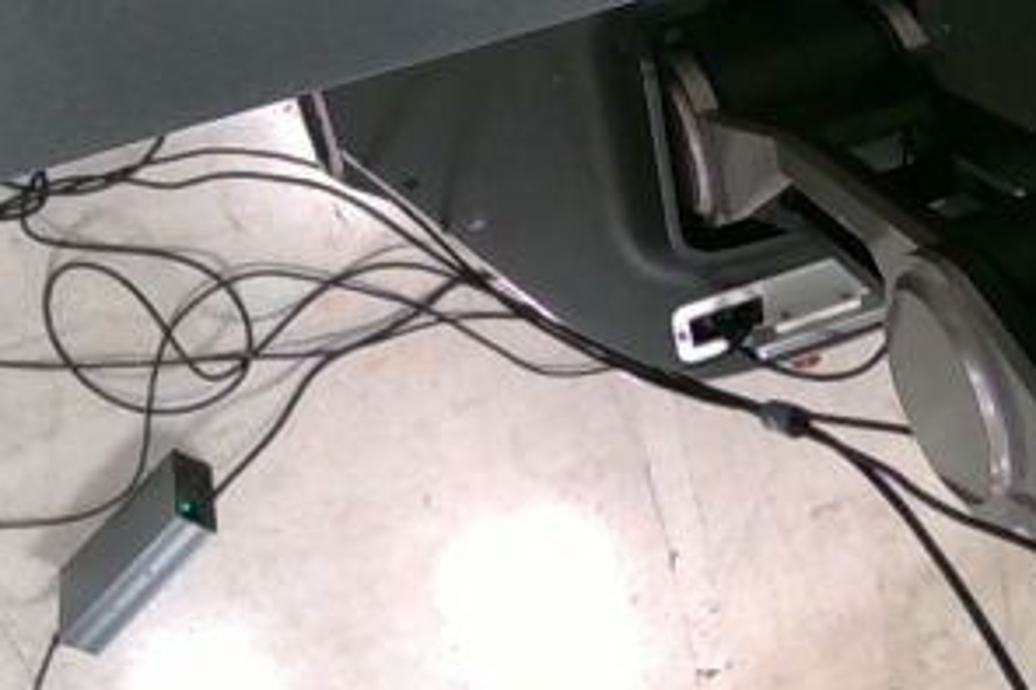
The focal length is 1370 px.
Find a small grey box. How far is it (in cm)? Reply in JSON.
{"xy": [138, 548], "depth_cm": 132.1}
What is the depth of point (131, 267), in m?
1.212
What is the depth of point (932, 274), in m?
0.545
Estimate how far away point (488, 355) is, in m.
1.371
